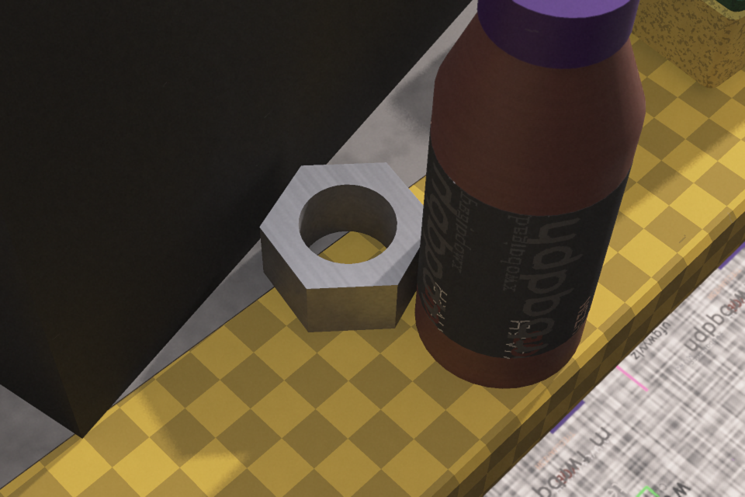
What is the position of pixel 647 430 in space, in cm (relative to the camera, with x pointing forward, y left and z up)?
(123.3, -26.3, -17.4)

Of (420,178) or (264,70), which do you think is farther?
(420,178)

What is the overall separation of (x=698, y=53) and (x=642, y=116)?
0.122 metres

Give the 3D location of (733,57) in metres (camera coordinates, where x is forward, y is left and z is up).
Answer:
(0.373, -0.104, 0.055)

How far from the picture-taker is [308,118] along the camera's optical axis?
336 mm

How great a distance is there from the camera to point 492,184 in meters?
0.259

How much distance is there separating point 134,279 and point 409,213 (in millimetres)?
73

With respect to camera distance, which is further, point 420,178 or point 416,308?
point 420,178

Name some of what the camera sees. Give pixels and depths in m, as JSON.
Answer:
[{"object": "nut", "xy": [339, 210], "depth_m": 0.341}]

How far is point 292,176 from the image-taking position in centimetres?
34.5

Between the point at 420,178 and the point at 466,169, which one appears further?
the point at 420,178

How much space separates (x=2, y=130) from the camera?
22.6 centimetres

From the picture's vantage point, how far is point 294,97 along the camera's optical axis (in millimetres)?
323

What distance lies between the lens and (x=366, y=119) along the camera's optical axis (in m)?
0.372

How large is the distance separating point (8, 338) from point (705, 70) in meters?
0.211

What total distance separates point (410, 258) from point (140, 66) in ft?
0.305

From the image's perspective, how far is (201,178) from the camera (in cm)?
30.0

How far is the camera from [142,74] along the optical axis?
25.6 cm
